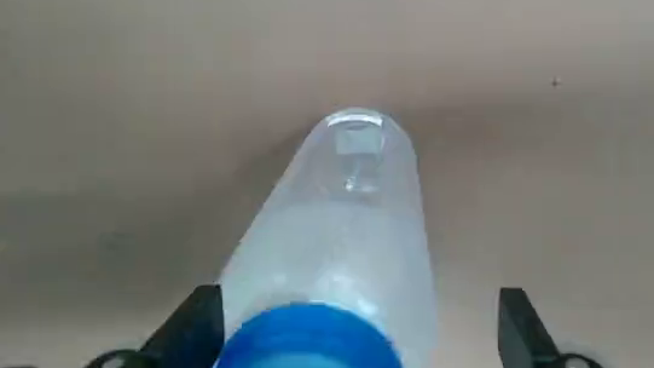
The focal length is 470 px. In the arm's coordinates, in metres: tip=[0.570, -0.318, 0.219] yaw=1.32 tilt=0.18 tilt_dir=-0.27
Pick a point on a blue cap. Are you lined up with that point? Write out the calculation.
Blue cap: pixel (302, 367)
Spot straight below the gripper: (364, 291)
Offset right in the image ≈ -0.015 m
Offset up in the image ≈ -0.003 m
Image right, in the arm's axes = (cos(yaw), sin(yaw)) = (cos(1.32), sin(1.32)) = (0.248, 0.969)
Image up, in the arm's axes = (-sin(yaw), cos(yaw)) = (-0.969, 0.248)
Move = offset right * image right + offset up * image up = -0.015 * (0.248, 0.969) + (-0.003) * (-0.969, 0.248) = (-0.001, -0.015) m
New position = tip + move = (0.570, -0.318) + (-0.001, -0.015) = (0.569, -0.333) m
Distance to move = sqrt((-0.001)^2 + (-0.015)^2) = 0.015 m
Lined up (within 0.02 m)? 0.015 < 0.02, so yes
